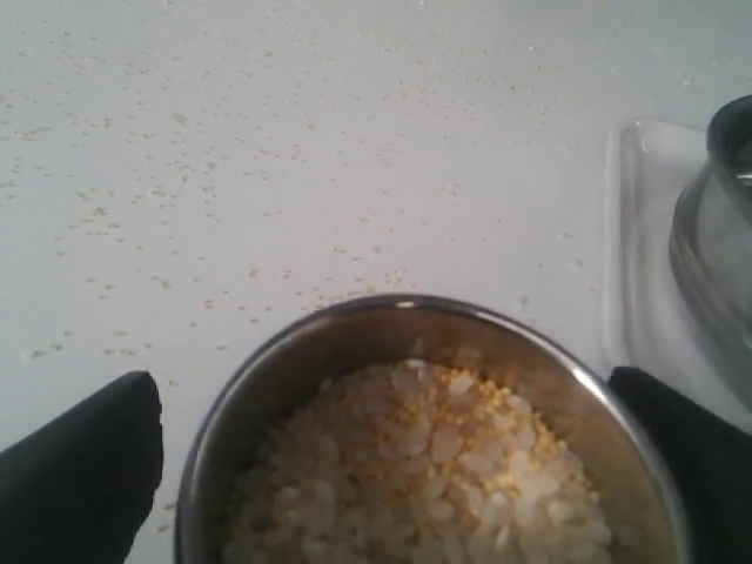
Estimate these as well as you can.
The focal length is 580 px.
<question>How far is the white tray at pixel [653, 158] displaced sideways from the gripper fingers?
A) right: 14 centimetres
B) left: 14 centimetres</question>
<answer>A)</answer>
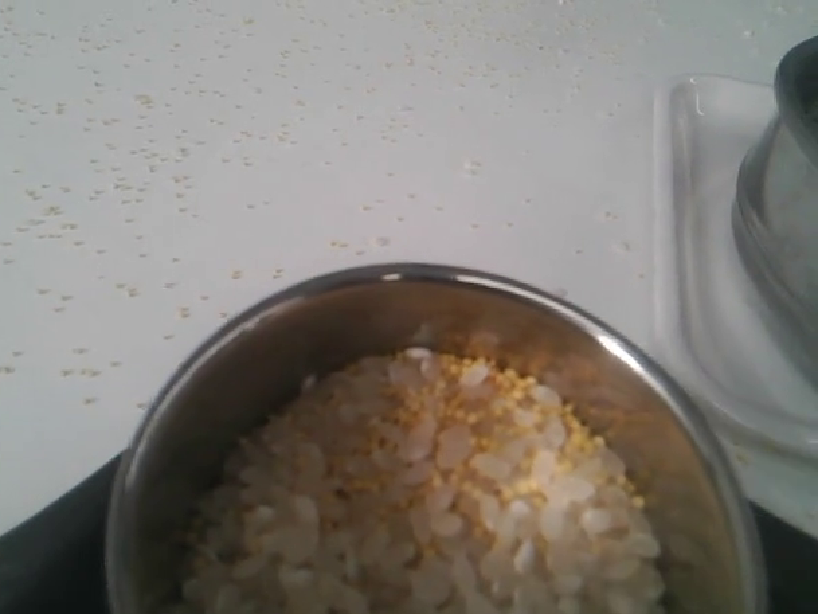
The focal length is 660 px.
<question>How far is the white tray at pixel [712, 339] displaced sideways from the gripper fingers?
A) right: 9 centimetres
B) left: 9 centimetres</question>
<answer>A)</answer>
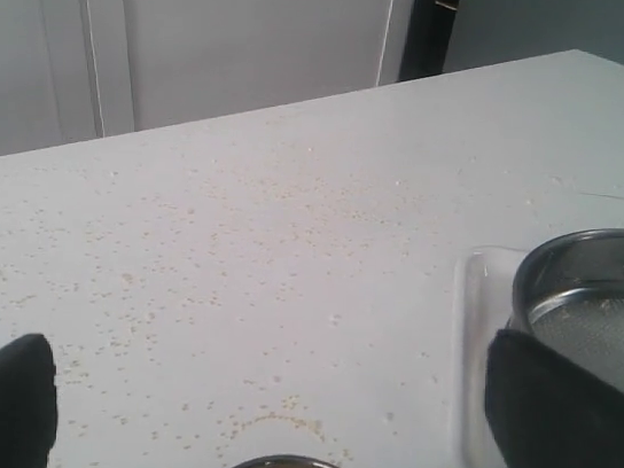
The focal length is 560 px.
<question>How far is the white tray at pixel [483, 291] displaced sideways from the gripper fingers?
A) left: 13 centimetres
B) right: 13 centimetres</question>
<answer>B)</answer>
